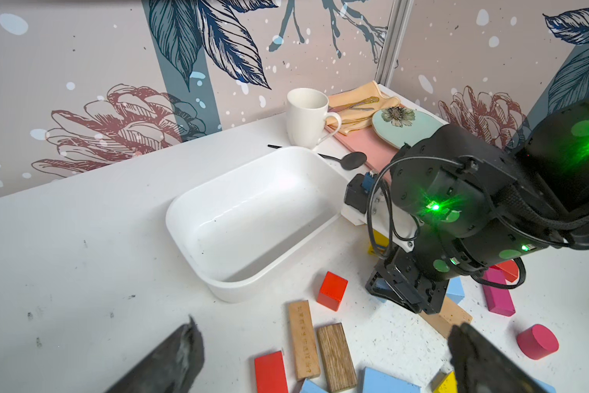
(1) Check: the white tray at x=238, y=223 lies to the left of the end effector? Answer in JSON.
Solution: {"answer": true}
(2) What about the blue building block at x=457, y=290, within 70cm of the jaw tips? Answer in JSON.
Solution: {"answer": true}
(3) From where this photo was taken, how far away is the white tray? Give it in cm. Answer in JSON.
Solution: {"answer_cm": 40}
